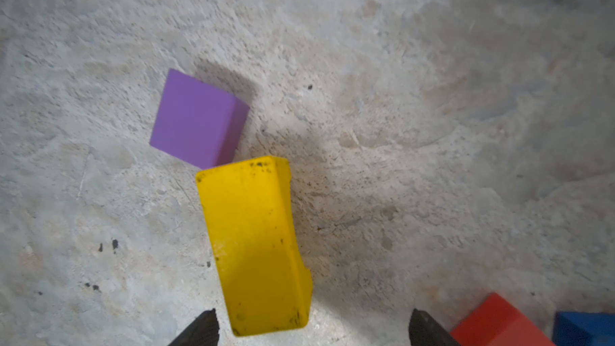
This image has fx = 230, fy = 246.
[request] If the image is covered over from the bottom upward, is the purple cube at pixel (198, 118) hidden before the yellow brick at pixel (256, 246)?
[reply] no
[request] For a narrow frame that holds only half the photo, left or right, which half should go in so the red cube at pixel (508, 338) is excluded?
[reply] left
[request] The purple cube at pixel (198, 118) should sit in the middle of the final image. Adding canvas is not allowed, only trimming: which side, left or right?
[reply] right
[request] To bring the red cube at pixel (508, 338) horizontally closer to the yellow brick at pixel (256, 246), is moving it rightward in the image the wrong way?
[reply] yes
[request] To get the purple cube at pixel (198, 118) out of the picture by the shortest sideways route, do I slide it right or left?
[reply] left
